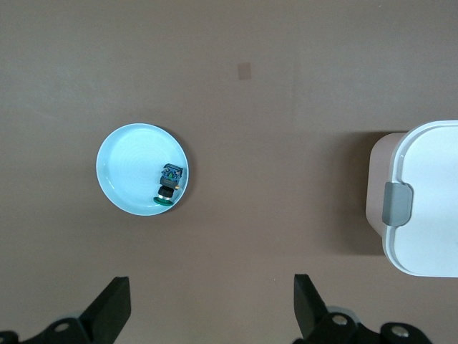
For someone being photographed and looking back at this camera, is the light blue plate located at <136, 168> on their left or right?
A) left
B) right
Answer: B)
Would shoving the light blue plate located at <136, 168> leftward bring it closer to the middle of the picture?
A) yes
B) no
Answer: B)
